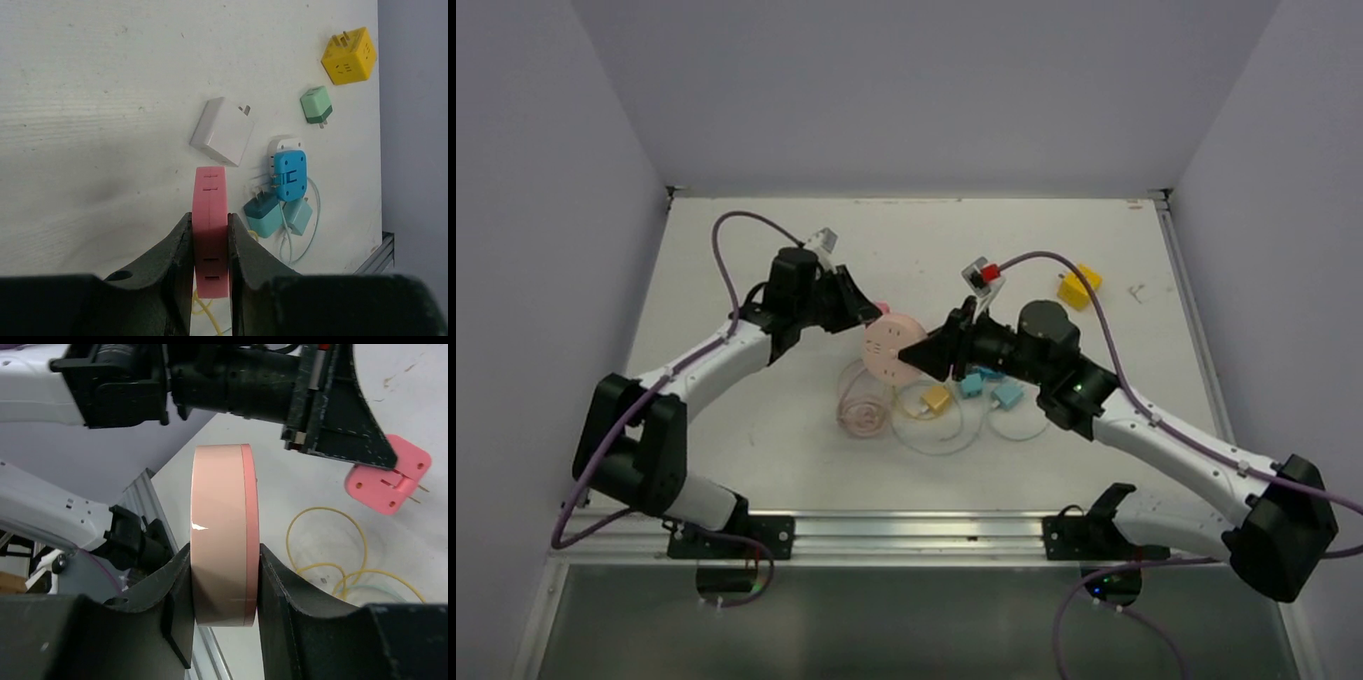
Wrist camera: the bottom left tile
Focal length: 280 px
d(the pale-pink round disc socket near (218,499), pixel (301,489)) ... 35 cm
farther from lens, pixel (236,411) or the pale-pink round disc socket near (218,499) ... pixel (236,411)
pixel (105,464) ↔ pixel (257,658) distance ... 56 cm
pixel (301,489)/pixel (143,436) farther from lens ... pixel (143,436)
